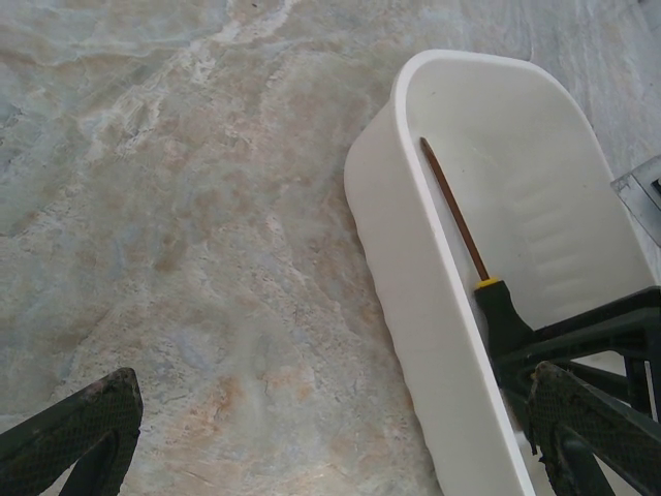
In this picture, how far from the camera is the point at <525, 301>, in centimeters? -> 27.0 centimeters, roughly.
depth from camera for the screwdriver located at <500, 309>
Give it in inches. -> Maybe 9.1 inches.
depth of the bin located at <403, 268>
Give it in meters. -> About 0.179 meters.
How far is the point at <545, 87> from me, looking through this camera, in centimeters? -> It's about 23.9 centimeters away.
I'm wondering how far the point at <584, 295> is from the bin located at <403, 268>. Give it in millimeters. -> The distance is about 159 millimeters.
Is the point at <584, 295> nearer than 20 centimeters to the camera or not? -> nope
